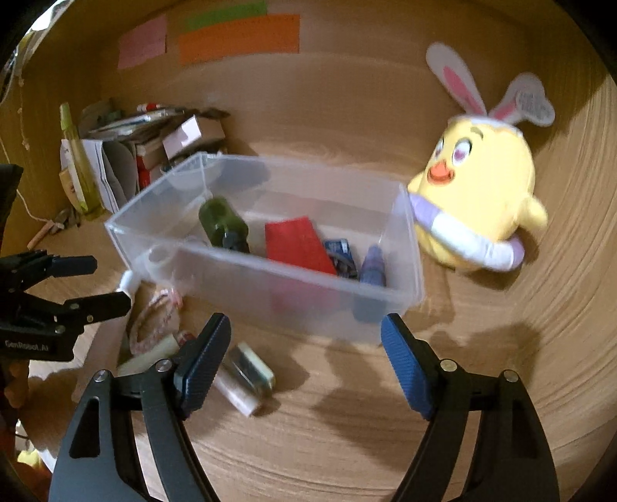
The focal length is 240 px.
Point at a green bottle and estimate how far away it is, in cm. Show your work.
Pixel: (226, 229)
Endpoints: (208, 237), (242, 219)
Span in pixels = √((242 − 208)² + (237 − 219)²) = 38 px
Physical span ≈ 3.8 cm
Distance from the camera = focal length × physical span ÷ span in pixels = 240 × 3.8 ÷ 38 = 24.0 cm
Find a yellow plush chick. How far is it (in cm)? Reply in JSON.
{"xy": [478, 177], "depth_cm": 16.4}
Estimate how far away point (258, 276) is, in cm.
14.5
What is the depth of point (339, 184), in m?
0.254
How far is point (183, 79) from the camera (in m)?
0.277
